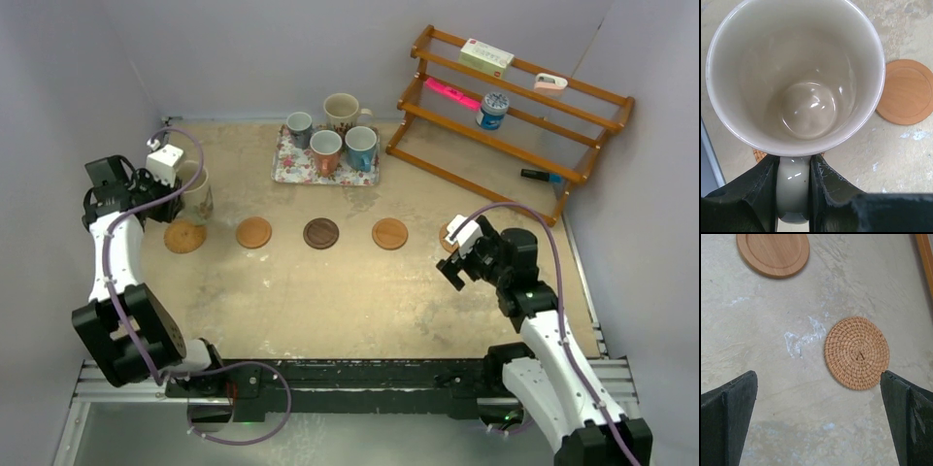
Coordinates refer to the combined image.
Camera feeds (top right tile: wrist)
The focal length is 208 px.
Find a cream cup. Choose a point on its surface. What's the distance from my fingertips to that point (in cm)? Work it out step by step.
Where the fingertips would meet: pixel (795, 153), depth: about 14.8 cm
Cream cup: pixel (794, 72), depth: about 17.0 cm
Forward = object depth - fingertip depth = 17.0 - 14.8 = 2.2 cm
Right of the fingertips: about -0.2 cm
Down from the fingertips: about -6.2 cm
Total distance = sqrt(forward^2 + right^2 + down^2) = sqrt(2.2^2 + (-0.2)^2 + (-6.2)^2) = 6.6 cm
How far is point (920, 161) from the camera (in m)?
0.284
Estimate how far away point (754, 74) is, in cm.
14.7
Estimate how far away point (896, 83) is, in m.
0.284
